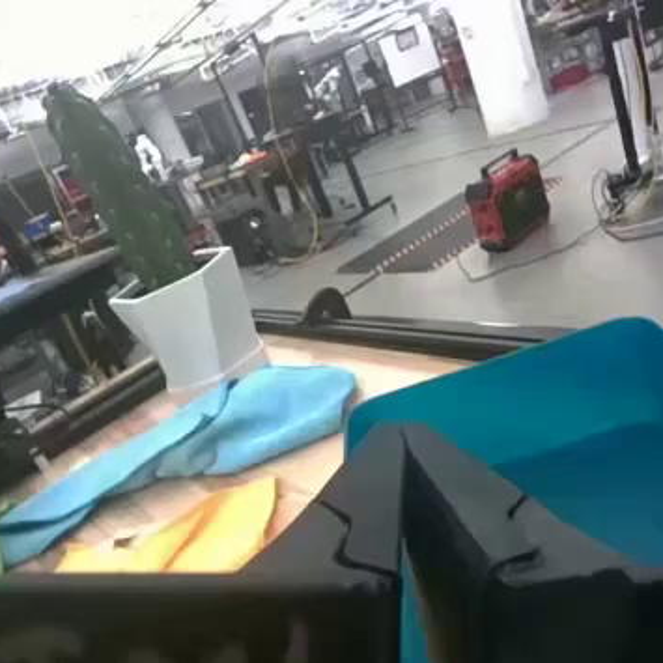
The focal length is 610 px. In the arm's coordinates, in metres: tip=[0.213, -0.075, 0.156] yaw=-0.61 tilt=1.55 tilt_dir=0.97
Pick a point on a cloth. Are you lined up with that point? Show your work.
Cloth: at (215, 538)
Where the gripper would land if it went straight down: below the image
Gap right in the image ≈ -0.173 m
Gap up in the image ≈ 0.254 m
Image right, in the arm's axes = (cos(yaw), sin(yaw)) = (cos(-0.61), sin(-0.61)) = (0.820, -0.573)
Image up, in the arm's axes = (-sin(yaw), cos(yaw)) = (0.573, 0.820)
Move = gap right × image right + gap up × image up = -0.173 × (0.820, -0.573) + 0.254 × (0.573, 0.820) = (0.004, 0.307) m
Target = tip + move = (0.213, -0.075) + (0.004, 0.307) = (0.217, 0.232) m
Distance to move = √(0.004² + 0.307²) = 0.307 m
Lined up (within 0.02 m)? 0.307 ≥ 0.02, so no
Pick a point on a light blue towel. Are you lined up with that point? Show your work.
Light blue towel: at (269, 411)
Where the gripper would land if it went straight down: below the image
Gap right in the image ≈ -0.135 m
Gap up in the image ≈ 0.373 m
Image right, in the arm's axes = (cos(yaw), sin(yaw)) = (cos(-0.61), sin(-0.61)) = (0.820, -0.573)
Image up, in the arm's axes = (-sin(yaw), cos(yaw)) = (0.573, 0.820)
Move = gap right × image right + gap up × image up = -0.135 × (0.820, -0.573) + 0.373 × (0.573, 0.820) = (0.103, 0.383) m
Target = tip + move = (0.213, -0.075) + (0.103, 0.383) = (0.316, 0.308) m
Distance to move = √(0.103² + 0.383²) = 0.397 m
Lined up (within 0.02 m)? 0.397 ≥ 0.02, so no
